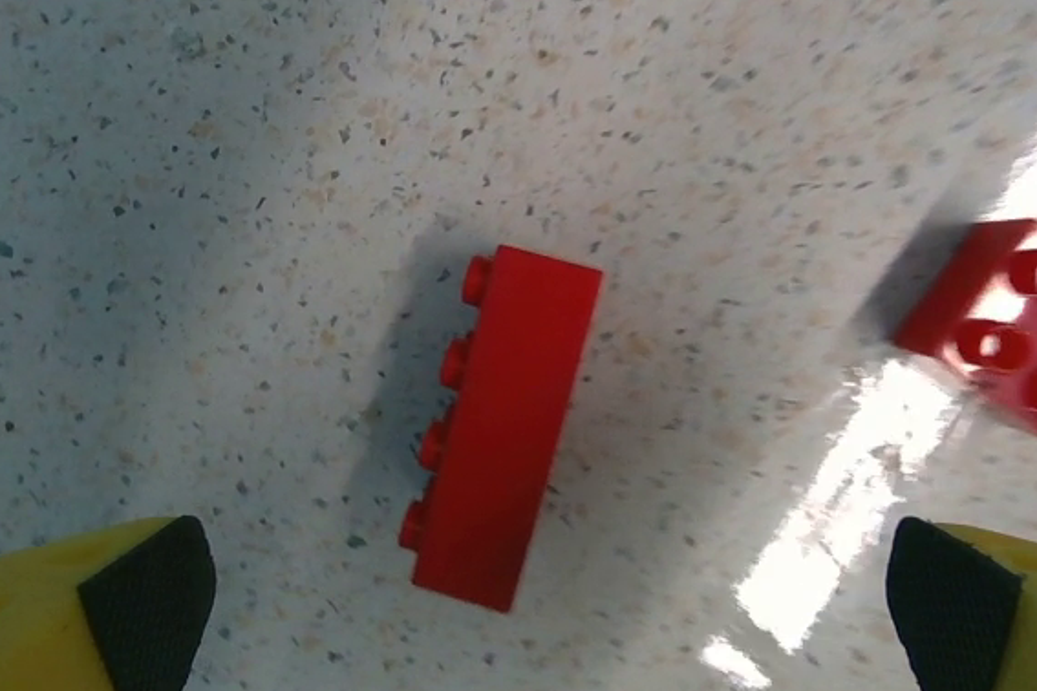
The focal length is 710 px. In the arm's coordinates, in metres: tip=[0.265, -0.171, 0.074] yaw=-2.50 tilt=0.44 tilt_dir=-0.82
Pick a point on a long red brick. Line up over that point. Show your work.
Long red brick: at (503, 426)
Spot straight below the gripper: (561, 476)
Error right in the image ≈ -0.011 m
Error up in the image ≈ 0.009 m
Image right, in the arm's axes = (cos(yaw), sin(yaw)) = (cos(-2.50), sin(-2.50)) = (-0.801, -0.598)
Image up, in the arm's axes = (-sin(yaw), cos(yaw)) = (0.598, -0.801)
Move = error right · image right + error up · image up = -0.011 · (-0.801, -0.598) + 0.009 · (0.598, -0.801) = (0.014, -0.001) m
Goal = tip + move = (0.265, -0.171) + (0.014, -0.001) = (0.279, -0.172) m
Distance to move = √(0.014² + (-0.001)²) = 0.014 m
Lined up before the move (within 0.02 m)? 0.014 < 0.02, so yes
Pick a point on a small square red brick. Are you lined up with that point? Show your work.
Small square red brick: at (1025, 350)
Spot straight below the gripper: (561, 476)
Error right in the image ≈ 0.083 m
Error up in the image ≈ 0.024 m
Image right, in the arm's axes = (cos(yaw), sin(yaw)) = (cos(-2.50), sin(-2.50)) = (-0.801, -0.598)
Image up, in the arm's axes = (-sin(yaw), cos(yaw)) = (0.598, -0.801)
Move = error right · image right + error up · image up = 0.083 · (-0.801, -0.598) + 0.024 · (0.598, -0.801) = (-0.052, -0.069) m
Goal = tip + move = (0.265, -0.171) + (-0.052, -0.069) = (0.213, -0.240) m
Distance to move = √((-0.052)² + (-0.069)²) = 0.086 m
Lined up (within 0.02 m)? 0.086 ≥ 0.02, so no
